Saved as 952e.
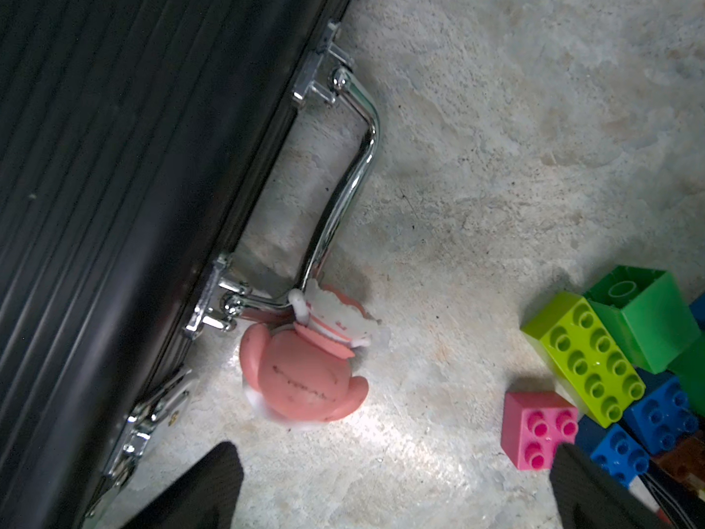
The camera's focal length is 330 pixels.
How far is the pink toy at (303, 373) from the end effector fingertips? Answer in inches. 2.1 in
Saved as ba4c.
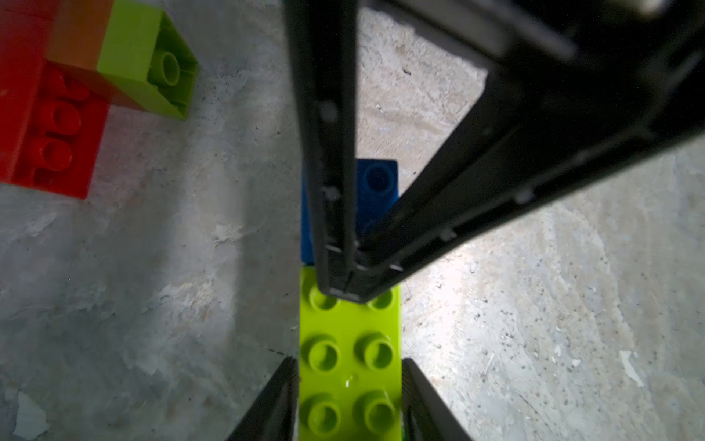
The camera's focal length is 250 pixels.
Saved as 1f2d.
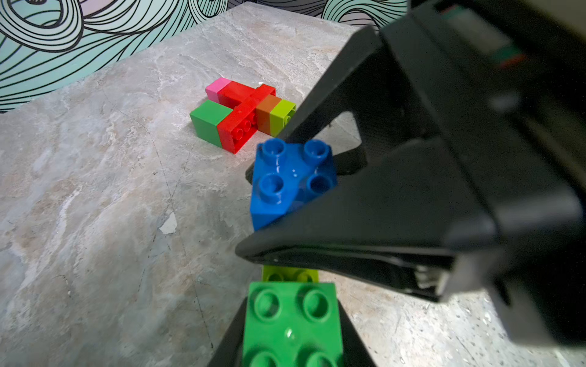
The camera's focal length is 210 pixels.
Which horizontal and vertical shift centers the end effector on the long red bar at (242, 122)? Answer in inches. Left: 2.1 in, then up: 1.7 in
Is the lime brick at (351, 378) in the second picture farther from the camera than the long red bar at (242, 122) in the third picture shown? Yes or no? No
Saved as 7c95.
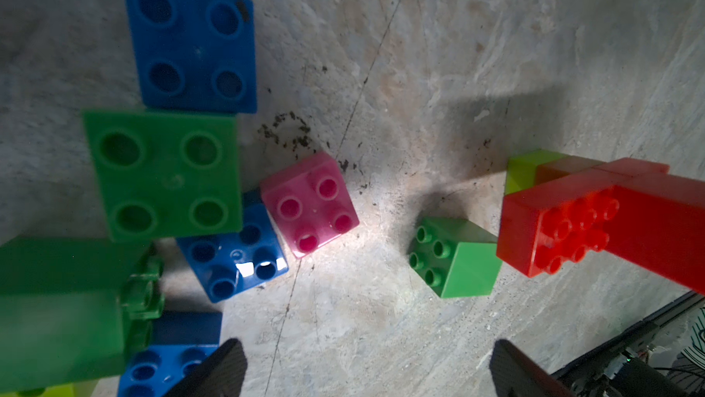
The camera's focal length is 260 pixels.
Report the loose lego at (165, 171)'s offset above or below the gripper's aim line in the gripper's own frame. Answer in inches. Up: 2.5 in
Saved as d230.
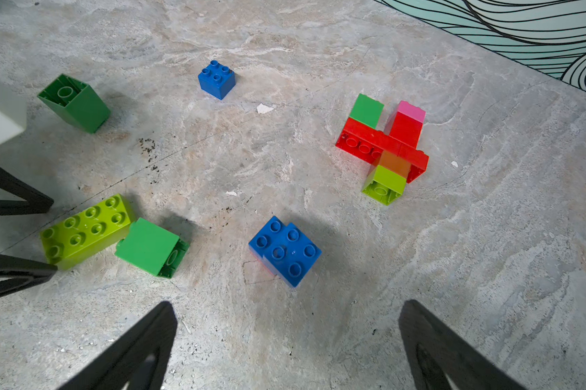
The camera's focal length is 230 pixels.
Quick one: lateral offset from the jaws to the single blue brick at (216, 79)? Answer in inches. Left: 3.3 in
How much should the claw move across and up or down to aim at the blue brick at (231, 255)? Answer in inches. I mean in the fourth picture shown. Left: 2.1 in, then up: 0.9 in
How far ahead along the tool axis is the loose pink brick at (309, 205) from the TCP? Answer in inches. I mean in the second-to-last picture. 1.3 in
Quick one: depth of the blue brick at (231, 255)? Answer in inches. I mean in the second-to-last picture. 4.0 in
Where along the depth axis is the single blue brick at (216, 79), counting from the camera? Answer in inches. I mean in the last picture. 11.0 in
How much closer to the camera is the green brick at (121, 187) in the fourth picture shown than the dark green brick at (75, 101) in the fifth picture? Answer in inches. 6.4 in
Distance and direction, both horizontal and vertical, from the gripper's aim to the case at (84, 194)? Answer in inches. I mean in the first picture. Left: 3.4 in, then up: 2.5 in
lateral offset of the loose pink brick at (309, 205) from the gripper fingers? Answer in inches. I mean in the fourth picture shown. Left: 1.0 in
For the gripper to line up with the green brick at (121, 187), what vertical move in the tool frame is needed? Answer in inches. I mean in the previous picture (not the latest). Up: 2.4 in
